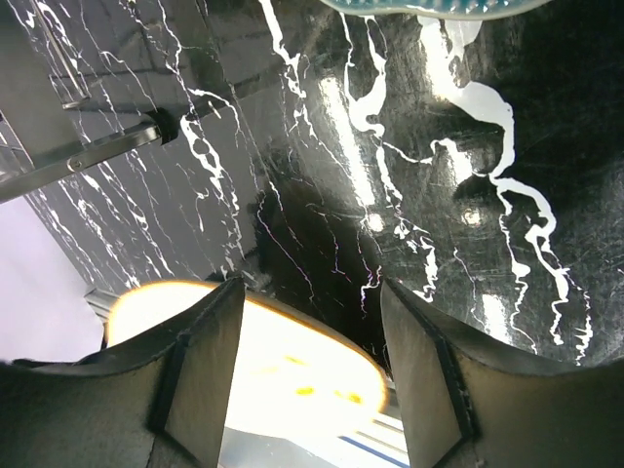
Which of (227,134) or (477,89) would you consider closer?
(477,89)

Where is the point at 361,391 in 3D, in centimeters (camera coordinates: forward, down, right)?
(26.1, 10.5, 3.1)

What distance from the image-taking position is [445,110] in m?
0.141

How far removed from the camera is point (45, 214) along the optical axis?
585 mm

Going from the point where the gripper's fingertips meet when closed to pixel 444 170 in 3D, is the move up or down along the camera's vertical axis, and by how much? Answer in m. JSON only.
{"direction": "up", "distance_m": 0.047}

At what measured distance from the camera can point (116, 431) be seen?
0.058 metres

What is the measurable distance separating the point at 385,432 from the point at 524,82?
27.5cm

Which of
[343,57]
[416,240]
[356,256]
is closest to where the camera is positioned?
[343,57]

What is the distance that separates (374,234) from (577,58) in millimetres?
110

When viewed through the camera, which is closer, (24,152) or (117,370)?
(117,370)

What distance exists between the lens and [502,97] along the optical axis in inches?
4.99

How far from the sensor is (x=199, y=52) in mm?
200

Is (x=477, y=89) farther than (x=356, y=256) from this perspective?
No

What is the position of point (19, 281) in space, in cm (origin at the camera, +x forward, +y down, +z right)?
(67.8, 7.7, -53.1)

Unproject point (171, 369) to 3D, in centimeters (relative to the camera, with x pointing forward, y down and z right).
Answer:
(7.6, 2.6, -2.9)

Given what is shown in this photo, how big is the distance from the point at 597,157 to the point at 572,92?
23mm

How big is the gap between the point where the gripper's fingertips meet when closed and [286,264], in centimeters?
11.2

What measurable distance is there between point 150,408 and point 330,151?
142mm

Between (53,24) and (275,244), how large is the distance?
0.746 feet

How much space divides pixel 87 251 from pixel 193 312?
0.541m

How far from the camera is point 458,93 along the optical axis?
13.4cm

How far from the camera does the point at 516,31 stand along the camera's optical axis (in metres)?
0.115

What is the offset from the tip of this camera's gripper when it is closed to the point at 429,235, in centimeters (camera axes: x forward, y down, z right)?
(2.6, -2.1, 5.4)

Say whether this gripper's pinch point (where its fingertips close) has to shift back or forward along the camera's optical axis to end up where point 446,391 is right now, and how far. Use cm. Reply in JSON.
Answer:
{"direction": "back", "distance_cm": 7.2}

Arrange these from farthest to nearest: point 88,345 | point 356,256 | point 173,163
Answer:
point 88,345
point 173,163
point 356,256

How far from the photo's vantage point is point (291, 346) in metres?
0.251

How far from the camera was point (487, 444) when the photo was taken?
2.47 inches
